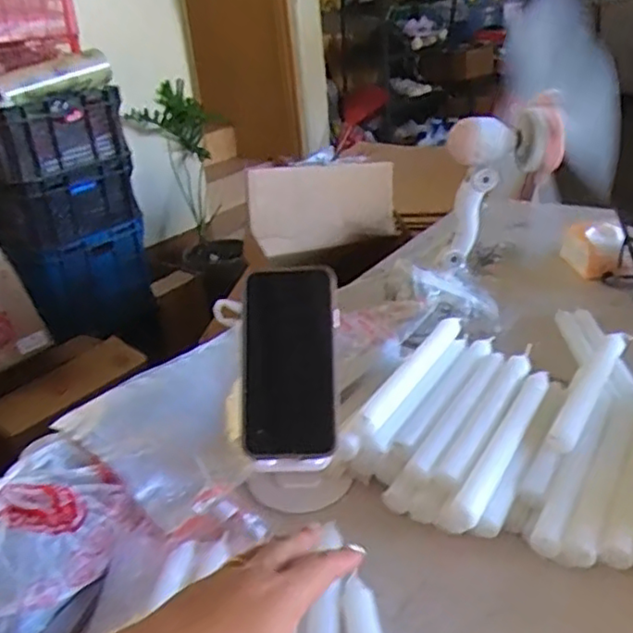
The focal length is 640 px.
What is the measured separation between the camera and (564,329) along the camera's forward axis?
79.3 centimetres

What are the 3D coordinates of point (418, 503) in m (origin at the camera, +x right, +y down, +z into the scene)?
(0.081, 0.149, 0.508)

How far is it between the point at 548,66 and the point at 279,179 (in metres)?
0.592

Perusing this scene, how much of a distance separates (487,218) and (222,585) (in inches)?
33.26

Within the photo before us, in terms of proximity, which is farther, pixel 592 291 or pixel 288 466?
pixel 592 291

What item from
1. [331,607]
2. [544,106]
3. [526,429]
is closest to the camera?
[331,607]

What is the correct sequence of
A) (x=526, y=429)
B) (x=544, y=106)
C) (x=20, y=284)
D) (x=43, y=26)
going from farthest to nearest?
(x=43, y=26), (x=20, y=284), (x=544, y=106), (x=526, y=429)

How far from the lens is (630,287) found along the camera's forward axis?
0.906 m

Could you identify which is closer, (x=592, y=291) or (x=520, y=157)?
(x=520, y=157)

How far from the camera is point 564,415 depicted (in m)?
0.563

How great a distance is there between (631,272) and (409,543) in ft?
2.012

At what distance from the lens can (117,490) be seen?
50.4 centimetres

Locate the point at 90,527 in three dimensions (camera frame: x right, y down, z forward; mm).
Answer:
(-171, 159, 484)

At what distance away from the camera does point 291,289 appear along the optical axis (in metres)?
0.549

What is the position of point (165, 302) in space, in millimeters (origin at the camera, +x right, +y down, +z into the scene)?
(-521, -49, 2199)

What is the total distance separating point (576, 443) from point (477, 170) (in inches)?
14.60

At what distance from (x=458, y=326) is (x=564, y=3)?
0.401 metres

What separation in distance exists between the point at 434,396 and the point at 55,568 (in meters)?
0.343

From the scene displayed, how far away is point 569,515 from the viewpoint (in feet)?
1.558

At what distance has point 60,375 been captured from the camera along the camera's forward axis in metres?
1.608

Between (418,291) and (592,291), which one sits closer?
(418,291)

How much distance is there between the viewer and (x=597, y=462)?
0.525 metres

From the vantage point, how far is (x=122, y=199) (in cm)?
201.7
